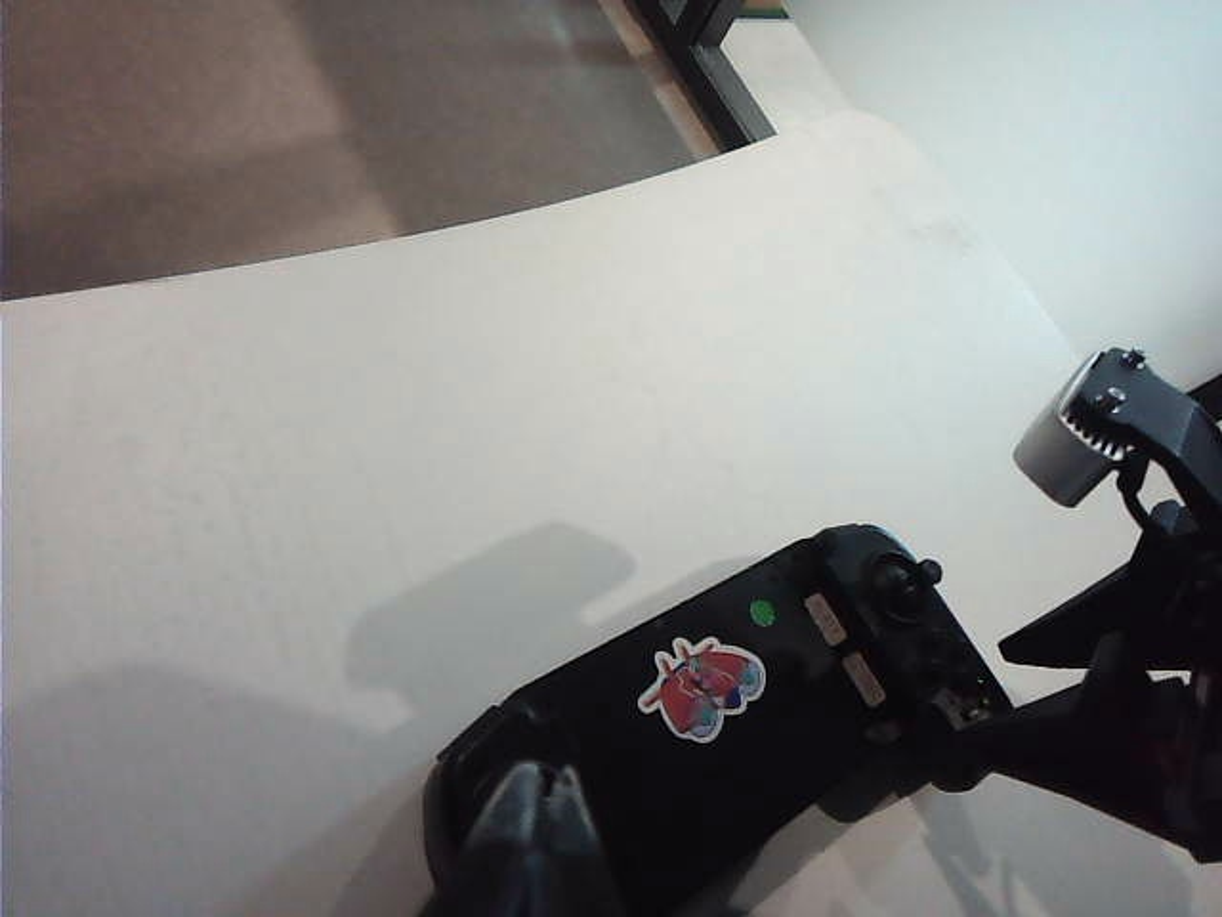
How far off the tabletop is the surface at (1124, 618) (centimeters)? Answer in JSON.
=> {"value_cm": 9.3}
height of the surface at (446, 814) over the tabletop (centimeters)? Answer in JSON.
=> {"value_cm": 3.0}
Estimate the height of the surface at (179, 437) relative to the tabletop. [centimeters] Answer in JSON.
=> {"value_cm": 0.0}
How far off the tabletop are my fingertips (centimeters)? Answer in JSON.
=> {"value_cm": 20.2}
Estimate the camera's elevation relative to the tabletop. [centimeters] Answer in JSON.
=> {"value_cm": 29.9}
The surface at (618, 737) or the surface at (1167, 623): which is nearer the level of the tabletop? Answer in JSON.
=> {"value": "surface at (618, 737)"}
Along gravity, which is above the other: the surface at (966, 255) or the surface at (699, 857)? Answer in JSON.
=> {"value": "surface at (699, 857)"}
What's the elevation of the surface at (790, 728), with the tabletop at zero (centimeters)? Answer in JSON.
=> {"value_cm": 2.7}
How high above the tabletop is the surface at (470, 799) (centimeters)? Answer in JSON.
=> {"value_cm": 3.3}
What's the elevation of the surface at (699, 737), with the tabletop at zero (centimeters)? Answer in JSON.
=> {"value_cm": 2.7}
